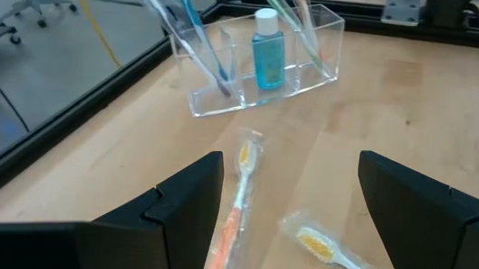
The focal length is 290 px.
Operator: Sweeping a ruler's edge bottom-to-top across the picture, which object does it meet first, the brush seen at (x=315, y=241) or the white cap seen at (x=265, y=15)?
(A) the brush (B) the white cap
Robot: A
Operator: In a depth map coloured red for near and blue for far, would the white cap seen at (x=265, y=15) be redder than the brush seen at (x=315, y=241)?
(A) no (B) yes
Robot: A
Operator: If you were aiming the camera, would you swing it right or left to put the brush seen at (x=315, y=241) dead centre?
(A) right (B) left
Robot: A
